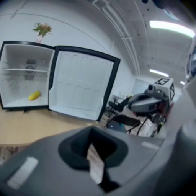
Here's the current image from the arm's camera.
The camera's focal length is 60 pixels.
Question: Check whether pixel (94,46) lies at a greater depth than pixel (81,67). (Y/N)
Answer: Y.

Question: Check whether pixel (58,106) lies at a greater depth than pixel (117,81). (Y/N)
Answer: N.

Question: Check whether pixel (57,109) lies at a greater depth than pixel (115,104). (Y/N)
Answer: N.

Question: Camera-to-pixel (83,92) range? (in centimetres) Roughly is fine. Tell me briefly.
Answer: Depth: 35 centimeters.

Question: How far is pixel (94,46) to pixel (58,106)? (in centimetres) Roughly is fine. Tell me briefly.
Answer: Best guess: 166 centimeters.

